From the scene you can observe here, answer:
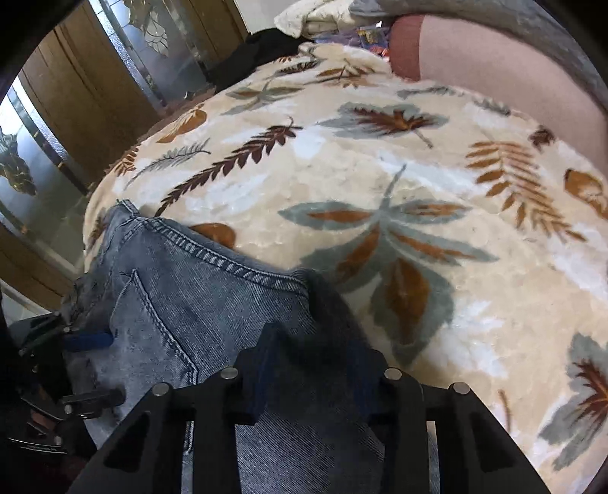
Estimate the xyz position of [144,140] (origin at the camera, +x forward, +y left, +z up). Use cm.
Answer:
(42.3, 42.1, 33.0)

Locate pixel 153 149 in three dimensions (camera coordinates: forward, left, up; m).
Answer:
(0.394, 0.351, 0.270)

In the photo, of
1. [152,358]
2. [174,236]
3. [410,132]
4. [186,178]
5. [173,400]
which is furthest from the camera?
[186,178]

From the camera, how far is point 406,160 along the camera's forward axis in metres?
0.199

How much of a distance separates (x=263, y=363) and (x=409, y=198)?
0.550ft

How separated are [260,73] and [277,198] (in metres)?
0.566

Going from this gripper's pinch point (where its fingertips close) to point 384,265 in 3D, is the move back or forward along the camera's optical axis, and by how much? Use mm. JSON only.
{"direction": "forward", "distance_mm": 28}

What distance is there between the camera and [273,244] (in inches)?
7.38

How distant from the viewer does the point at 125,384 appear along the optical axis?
0.399ft

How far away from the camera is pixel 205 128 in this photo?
356 mm

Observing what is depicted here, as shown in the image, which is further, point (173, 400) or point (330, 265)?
point (330, 265)

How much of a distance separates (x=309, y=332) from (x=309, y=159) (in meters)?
0.186

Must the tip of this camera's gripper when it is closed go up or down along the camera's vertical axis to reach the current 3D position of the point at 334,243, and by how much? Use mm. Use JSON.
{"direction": "up", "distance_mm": 55}

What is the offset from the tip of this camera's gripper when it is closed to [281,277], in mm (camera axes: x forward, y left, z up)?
(9, 17, 31)

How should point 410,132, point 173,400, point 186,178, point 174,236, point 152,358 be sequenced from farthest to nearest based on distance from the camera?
point 186,178
point 410,132
point 174,236
point 152,358
point 173,400

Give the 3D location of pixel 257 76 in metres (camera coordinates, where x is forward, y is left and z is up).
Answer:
(0.471, 0.138, 0.526)

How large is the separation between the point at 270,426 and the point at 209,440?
0.069 metres

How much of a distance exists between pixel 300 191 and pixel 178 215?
148mm

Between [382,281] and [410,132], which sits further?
[410,132]

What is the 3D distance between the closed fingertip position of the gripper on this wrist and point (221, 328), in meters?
0.057

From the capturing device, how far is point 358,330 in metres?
0.136

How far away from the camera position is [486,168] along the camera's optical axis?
17.2 cm

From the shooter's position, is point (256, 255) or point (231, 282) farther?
point (256, 255)

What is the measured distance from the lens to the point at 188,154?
1.031 ft

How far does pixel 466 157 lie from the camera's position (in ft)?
0.605

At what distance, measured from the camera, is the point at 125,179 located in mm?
377

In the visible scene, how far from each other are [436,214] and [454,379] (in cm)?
12.4
